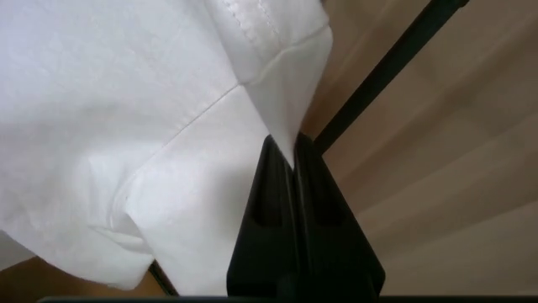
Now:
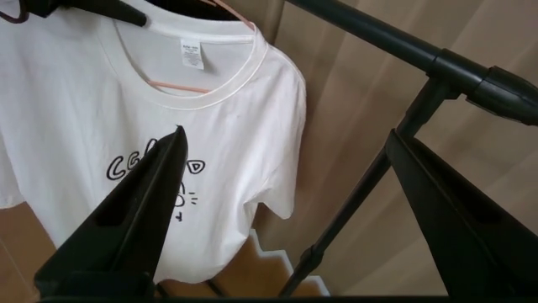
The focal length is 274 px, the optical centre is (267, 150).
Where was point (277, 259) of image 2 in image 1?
hidden
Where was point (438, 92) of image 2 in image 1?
moved
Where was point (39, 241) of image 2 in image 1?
out of view
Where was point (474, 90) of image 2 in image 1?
moved
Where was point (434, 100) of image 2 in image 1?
moved
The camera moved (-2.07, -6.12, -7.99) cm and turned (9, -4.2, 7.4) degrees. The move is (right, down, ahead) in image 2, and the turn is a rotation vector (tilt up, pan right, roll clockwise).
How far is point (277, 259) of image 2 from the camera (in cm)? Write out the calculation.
In image 1: hidden, so can't triangulate
Depth by eye ~ 124.7 cm
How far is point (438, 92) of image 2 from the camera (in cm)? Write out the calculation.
In image 1: it moved, so can't triangulate
Depth by eye ~ 24.7 cm
